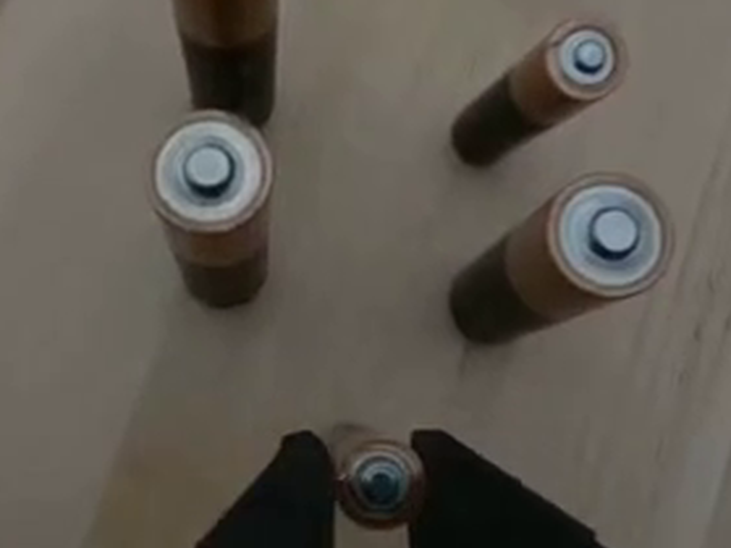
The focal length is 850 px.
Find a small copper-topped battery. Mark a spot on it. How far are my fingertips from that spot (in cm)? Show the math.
Where the fingertips would meet: pixel (354, 475), depth ≈ 11.0 cm
Small copper-topped battery: pixel (213, 171), depth ≈ 8.9 cm
Forward = object depth - fingertip depth = 8.9 - 11.0 = -2.1 cm
Right of the fingertips ≈ -1.7 cm
Down from the fingertips ≈ -3.5 cm
Distance = √(forward² + right² + down²) = √((-2.1)² + (-1.7)² + (-3.5)²) = 4.4 cm
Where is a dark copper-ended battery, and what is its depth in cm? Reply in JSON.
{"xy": [580, 255], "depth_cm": 9.0}
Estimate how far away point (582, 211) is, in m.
0.09
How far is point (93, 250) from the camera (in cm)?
14.0
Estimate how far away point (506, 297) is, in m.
0.11
